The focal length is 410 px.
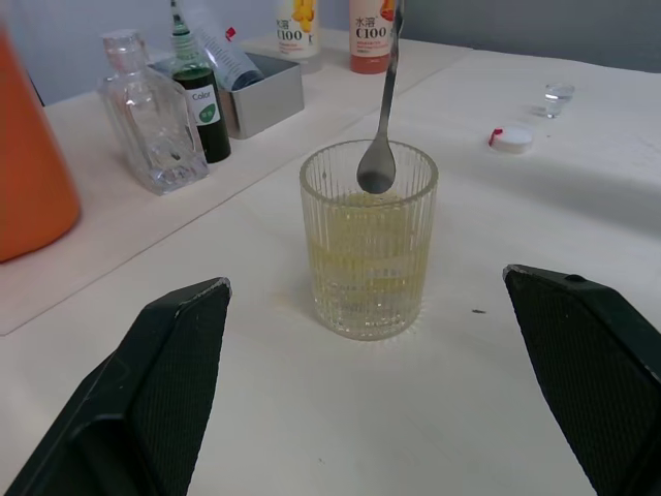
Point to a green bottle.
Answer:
[197,103]

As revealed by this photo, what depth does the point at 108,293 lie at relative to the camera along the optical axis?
28.3 cm

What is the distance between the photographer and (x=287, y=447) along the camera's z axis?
0.192 meters

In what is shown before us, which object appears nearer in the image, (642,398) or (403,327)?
(642,398)

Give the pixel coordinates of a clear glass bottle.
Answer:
[149, 123]

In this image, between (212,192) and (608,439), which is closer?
(608,439)

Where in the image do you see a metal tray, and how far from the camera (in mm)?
(258, 88), 435 mm

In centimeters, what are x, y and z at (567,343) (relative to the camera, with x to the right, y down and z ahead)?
(4.6, 1.9, 7.7)

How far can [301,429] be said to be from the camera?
199 mm

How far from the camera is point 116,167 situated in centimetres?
41.9

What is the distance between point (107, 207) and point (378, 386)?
29.7 centimetres

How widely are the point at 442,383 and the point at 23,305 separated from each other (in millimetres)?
285

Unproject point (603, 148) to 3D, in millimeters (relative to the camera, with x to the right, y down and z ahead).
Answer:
(268, -95, 388)

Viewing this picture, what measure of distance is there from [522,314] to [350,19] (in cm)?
57.5

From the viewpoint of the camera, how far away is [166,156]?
0.361 m

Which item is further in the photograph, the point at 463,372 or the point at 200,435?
the point at 463,372

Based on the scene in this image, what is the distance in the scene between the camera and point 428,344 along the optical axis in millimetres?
234

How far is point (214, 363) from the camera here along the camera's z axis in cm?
8.8

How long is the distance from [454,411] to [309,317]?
10.0 centimetres

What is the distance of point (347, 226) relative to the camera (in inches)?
7.65
